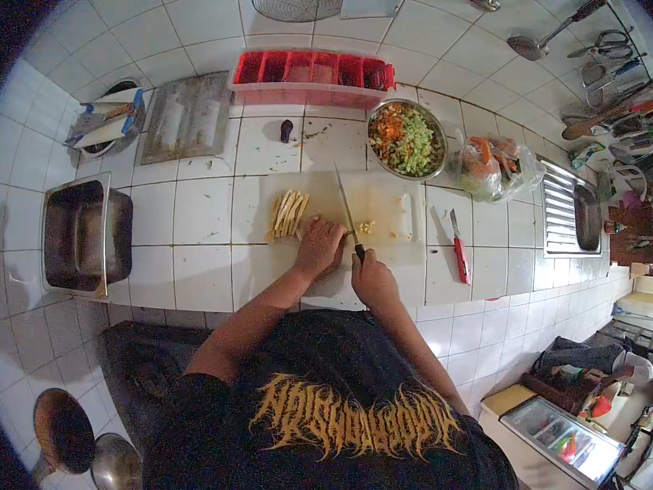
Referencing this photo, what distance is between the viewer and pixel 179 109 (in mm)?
498

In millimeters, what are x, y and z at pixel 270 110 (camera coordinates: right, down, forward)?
(-142, -332, 545)

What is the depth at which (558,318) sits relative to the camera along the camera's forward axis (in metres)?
1.792

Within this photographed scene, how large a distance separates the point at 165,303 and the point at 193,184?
29.3 cm

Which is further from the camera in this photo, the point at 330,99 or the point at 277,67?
the point at 330,99

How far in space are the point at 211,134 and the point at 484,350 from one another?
2208 millimetres

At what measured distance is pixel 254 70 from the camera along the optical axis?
0.459m

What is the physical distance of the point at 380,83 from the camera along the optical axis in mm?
499

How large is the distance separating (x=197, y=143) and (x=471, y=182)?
682mm

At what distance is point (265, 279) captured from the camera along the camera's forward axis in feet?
1.747

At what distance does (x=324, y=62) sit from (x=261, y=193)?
34.7cm

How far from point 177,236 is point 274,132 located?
13.19 inches

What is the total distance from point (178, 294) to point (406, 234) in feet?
1.859

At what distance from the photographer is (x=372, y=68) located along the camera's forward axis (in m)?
0.486

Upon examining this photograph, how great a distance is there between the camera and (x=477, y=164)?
50.5 centimetres

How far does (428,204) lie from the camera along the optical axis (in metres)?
0.591

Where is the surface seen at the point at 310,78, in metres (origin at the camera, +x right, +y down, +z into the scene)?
(-0.046, -0.384, 0.487)

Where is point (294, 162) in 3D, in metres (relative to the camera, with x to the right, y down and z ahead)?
(-0.076, -0.188, 0.551)

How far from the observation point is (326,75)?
48.9 centimetres
